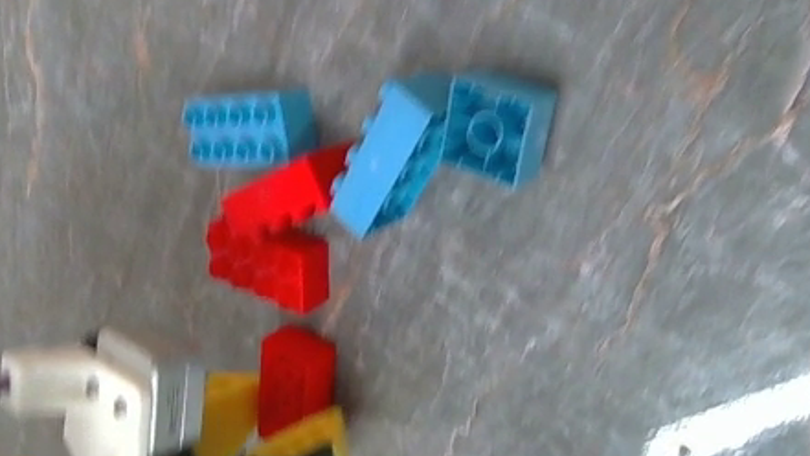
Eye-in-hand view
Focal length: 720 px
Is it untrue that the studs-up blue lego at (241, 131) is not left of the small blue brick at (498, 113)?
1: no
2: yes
2
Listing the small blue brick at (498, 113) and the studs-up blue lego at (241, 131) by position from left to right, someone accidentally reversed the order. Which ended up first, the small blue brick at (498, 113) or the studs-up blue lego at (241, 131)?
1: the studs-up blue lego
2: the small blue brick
2
